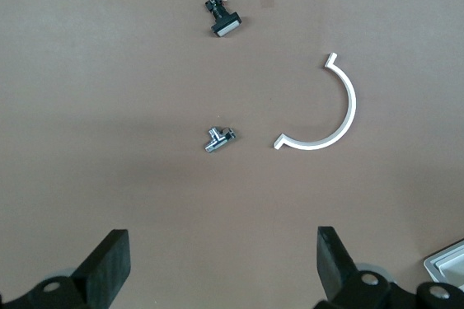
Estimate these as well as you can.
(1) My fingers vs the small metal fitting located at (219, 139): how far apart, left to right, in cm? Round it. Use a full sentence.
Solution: Measured left/right from the fingertips, the small metal fitting located at (219, 139) sits 4 cm left.
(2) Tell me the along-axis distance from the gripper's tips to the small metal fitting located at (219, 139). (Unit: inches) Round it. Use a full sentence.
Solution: The forward distance from the fingertips along the approach axis to the small metal fitting located at (219, 139) is 16 in.
